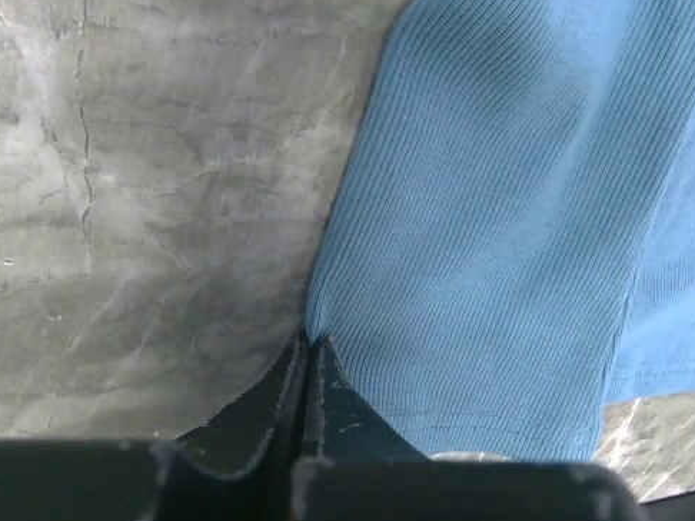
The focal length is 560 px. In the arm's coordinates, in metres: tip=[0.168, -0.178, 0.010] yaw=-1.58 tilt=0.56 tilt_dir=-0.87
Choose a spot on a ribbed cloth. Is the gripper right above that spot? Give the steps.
Ribbed cloth: pixel (559, 239)
Spot straight below the gripper: (308, 344)
Gap right in the picture ~ 0.072 m
Gap up in the picture ~ 0.023 m
Picture right, in the arm's axes = (cos(yaw), sin(yaw)) = (cos(-1.58), sin(-1.58)) = (-0.009, -1.000)
Picture up, in the arm's axes = (-sin(yaw), cos(yaw)) = (1.000, -0.009)
Move = gap right * picture right + gap up * picture up = 0.072 * (-0.009, -1.000) + 0.023 * (1.000, -0.009) = (0.022, -0.072) m
New position = tip + move = (0.168, -0.178) + (0.022, -0.072) = (0.190, -0.250) m
Distance to move = sqrt(0.022**2 + (-0.072)**2) = 0.075 m
Lined up (within 0.02 m)? 0.075 >= 0.02, so no
